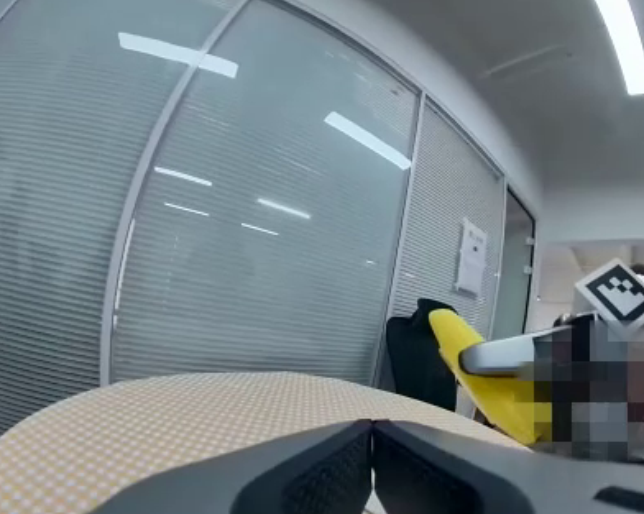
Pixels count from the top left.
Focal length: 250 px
* **line length the corn cob at (505, 404) to pixel (398, 337):** 88.9cm
* **more remote of pixel (312, 217) and the corn cob at (505, 404):** pixel (312, 217)
* **pixel (473, 325) distance to camera:** 147.1cm
* **pixel (207, 396) to pixel (288, 373) dist:** 32.1cm
* **pixel (398, 337) depth value:** 98.1cm
* **additional distance pixel (207, 396) beyond pixel (523, 416):** 39.2cm
* **camera depth of pixel (288, 373):** 78.6cm
* **pixel (229, 142) camera range:** 86.9cm
